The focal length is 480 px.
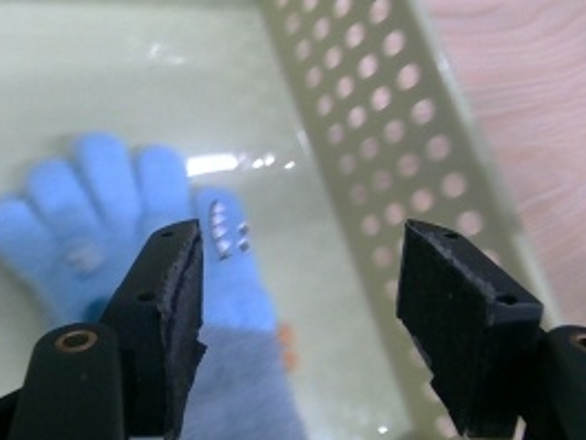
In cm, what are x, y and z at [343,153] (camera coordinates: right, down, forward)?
(2.3, -3.0, 22.2)

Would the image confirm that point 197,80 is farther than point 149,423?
Yes

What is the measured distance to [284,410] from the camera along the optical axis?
0.537 ft

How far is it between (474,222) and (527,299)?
109mm

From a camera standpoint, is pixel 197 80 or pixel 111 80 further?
pixel 197 80

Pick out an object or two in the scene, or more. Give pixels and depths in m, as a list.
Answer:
- small blue knitted glove (124, 222): 0.166 m

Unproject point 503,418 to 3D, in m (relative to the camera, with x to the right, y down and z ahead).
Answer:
(0.033, 0.031, 0.076)

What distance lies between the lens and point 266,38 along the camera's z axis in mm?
250

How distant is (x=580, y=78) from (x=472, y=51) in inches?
4.85

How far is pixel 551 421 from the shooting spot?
65 millimetres

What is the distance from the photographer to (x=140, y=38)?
0.216 meters

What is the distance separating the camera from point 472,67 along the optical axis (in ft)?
1.098

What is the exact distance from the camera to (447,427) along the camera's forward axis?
0.201 metres

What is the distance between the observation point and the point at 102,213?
0.165 meters

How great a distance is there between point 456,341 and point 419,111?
125 mm

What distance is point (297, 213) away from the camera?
0.742 feet

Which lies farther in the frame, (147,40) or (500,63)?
(500,63)

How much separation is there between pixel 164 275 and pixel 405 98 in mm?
142
